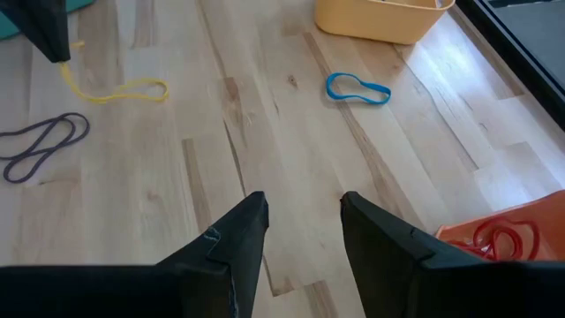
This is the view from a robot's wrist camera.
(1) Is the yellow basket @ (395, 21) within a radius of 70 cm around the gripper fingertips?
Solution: yes
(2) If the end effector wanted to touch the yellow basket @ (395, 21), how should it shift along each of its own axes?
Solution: 11.6 cm right, 8.5 cm up, 25.7 cm forward
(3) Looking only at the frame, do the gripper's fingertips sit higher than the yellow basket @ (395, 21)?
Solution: no
